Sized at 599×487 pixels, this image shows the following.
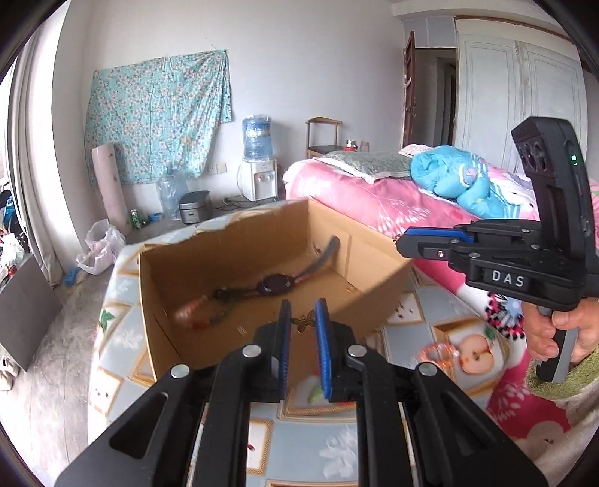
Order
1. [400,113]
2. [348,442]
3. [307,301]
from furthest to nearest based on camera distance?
[400,113]
[307,301]
[348,442]

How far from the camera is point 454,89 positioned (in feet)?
7.223

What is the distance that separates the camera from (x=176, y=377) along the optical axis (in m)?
0.060

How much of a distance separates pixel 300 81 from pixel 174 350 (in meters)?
2.339

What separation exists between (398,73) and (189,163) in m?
2.733

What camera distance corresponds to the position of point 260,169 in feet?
6.077

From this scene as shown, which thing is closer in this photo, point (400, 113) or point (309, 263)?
point (309, 263)

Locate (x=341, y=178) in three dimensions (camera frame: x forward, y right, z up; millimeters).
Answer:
(765, 144, 258)

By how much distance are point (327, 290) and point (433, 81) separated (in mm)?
3828

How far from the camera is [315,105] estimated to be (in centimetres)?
196.0

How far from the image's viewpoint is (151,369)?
231mm

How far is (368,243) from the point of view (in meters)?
0.317

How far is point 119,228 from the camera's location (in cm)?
141.6

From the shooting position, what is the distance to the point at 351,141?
117.2 centimetres

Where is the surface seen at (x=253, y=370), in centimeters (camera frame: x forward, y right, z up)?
(7.1, -1.6, -4.1)

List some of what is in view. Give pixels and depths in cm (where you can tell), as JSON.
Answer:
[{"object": "pink bed", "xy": [374, 202], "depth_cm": 60.8}, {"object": "dark oval-pendant necklace", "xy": [275, 282]}, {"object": "patterned worktop", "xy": [330, 450], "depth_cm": 16.7}, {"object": "orange bead bracelet", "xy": [436, 354]}, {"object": "gold butterfly charm", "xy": [302, 321]}, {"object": "blurred beaded strand", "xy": [198, 312]}]

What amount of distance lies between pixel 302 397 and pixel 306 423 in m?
0.032

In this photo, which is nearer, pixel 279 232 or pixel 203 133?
pixel 279 232
